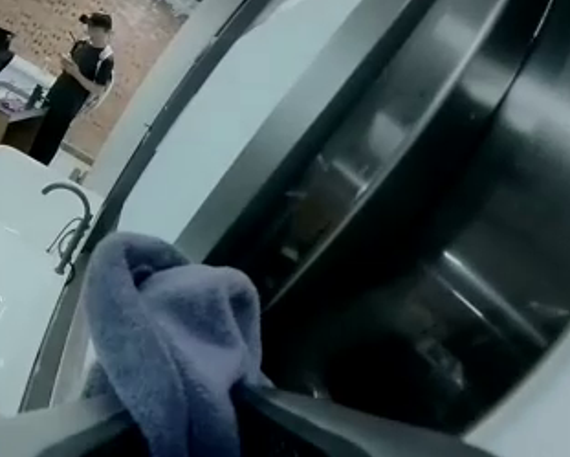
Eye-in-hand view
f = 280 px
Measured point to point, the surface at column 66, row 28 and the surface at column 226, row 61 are 3.18 metres apart.
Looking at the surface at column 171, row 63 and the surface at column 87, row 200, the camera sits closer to the surface at column 87, row 200.
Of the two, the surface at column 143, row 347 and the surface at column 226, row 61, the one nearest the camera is the surface at column 143, row 347.
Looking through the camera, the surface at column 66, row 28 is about 2.39 metres away.
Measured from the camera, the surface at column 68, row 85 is 1.67 metres away.
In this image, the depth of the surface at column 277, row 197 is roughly 0.15 metres.
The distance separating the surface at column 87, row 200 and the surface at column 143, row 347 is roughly 1.00 metres.
